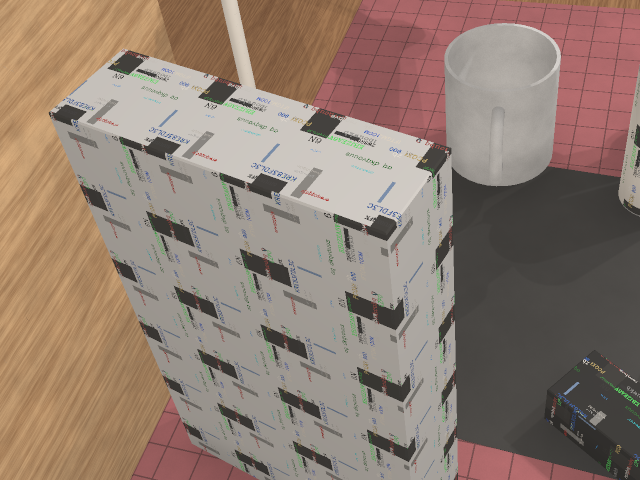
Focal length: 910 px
Operator: Find the distance between point column 577, row 351 and the camera. In centimetres, please.
Robot: 65 centimeters
Operator: Give the depth of the mug at column 501, row 109 relative to the camera. In centimetres, please.
Robot: 70 centimeters
Operator: which is nearer, the box at column 277, row 269 or point column 523, row 72
Robot: The box at column 277, row 269
